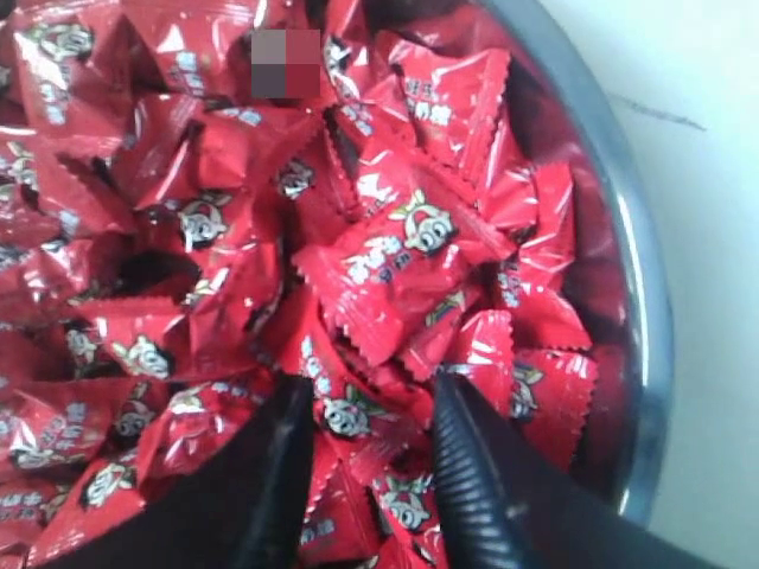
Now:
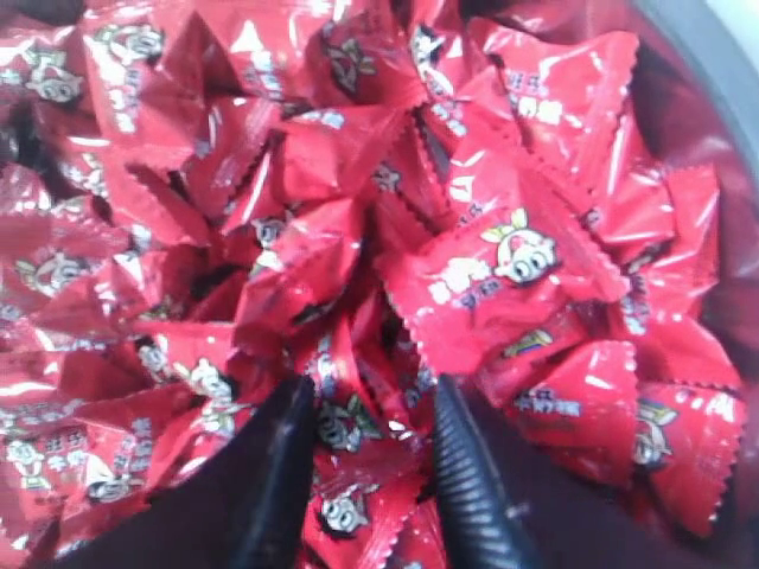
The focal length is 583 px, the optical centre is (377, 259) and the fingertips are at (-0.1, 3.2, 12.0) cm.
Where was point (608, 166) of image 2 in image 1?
[488, 163]
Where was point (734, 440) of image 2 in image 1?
[588, 394]
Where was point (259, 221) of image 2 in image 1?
[181, 211]
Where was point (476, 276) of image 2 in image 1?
[389, 251]
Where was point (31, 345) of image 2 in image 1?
out of view
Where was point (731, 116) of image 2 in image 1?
[578, 123]
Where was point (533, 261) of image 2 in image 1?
[435, 230]
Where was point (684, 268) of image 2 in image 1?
[547, 248]
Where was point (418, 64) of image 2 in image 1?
[329, 70]
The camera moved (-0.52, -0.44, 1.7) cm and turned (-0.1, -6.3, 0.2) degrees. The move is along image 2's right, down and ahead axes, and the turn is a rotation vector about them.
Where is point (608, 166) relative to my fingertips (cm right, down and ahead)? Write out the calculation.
Same point in image 1: (488, 163)
Lens distortion: small
Without the rotation = (488, 163) rotated by (0.1, 6.3, -0.2) degrees = (556, 159)
Parallax in x = 556 - 608 = -52 px
Pixels from centre = 556 - 377 = 179 px
Depth = (focal length * move right - pixels from centre * move ahead) / parallax = (583 * (-0.52) - 179 * 1.7) / (-52) = (-303.16 - 304.3) / (-52) = -607.46 / (-52) = 11.7 cm
Right of the camera = (x - centre x) * depth / focal length = (608 - 377) * 11.7 / 583 = 4.6 cm
Down from the camera = (y - centre y) * depth / focal length = (166 - 259) * 11.7 / 583 = -1.9 cm
Offset = (right, down, depth) - fingertips = (4.6, -1.9, 11.7) - (-0.1, 3.2, 12.0) = (4.7, -5.1, -0.3) cm
Between the fingers? no
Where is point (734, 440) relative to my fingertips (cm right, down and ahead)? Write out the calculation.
Same point in image 1: (588, 394)
Lens distortion: small
Without the rotation = (588, 394) rotated by (0.1, 6.3, -0.2) degrees = (664, 398)
Parallax in x = 664 - 734 = -70 px
Pixels from centre = 664 - 377 = 287 px
Depth = (focal length * move right - pixels from centre * move ahead) / parallax = (583 * (-0.52) - 287 * 1.7) / (-70) = (-303.16 - 487.9) / (-70) = -791.06 / (-70) = 11.3 cm
Right of the camera = (x - centre x) * depth / focal length = (734 - 377) * 11.3 / 583 = 6.9 cm
Down from the camera = (y - centre y) * depth / focal length = (440 - 259) * 11.3 / 583 = 3.5 cm
Offset = (right, down, depth) - fingertips = (6.9, 3.5, 11.3) - (-0.1, 3.2, 12.0) = (7.0, 0.3, -0.7) cm
Between the fingers? no
